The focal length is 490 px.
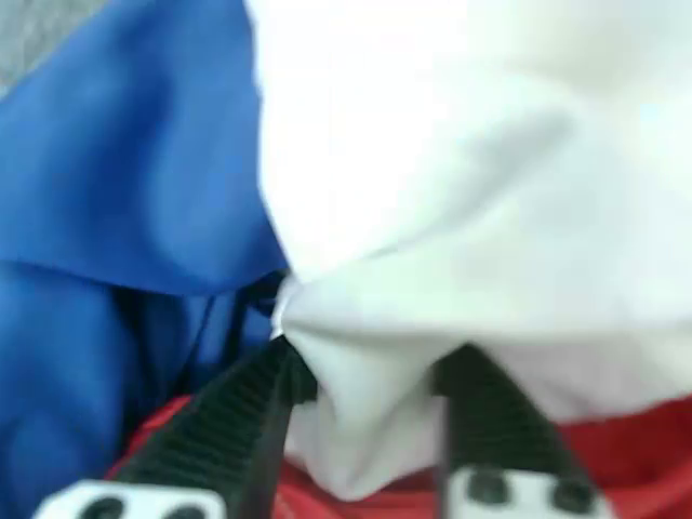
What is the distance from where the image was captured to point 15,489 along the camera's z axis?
99 millimetres

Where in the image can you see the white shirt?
(455, 216)

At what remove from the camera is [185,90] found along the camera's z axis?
11.5 centimetres

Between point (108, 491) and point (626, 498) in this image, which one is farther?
point (626, 498)

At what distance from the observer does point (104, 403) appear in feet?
0.36

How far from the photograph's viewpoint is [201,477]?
8.3 centimetres

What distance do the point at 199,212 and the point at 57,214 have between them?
0.03 metres

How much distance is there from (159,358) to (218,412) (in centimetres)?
4.1

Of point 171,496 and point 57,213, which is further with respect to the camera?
point 57,213

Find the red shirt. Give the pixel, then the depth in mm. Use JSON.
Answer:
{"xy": [616, 465], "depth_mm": 150}

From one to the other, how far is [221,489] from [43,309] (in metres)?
0.05

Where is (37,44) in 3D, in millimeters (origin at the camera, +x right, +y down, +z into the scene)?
(-93, -65, 148)

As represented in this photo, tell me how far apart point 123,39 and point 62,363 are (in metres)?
0.07

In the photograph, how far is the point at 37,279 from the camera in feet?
0.32

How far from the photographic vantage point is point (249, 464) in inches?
3.40

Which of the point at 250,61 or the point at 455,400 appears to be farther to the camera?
the point at 250,61

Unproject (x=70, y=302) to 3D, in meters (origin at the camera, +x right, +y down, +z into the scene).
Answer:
(-0.058, 0.009, 0.104)

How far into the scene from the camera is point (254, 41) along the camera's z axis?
118mm

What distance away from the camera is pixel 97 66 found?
0.346 feet

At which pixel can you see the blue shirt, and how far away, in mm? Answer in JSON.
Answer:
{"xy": [119, 195], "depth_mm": 107}
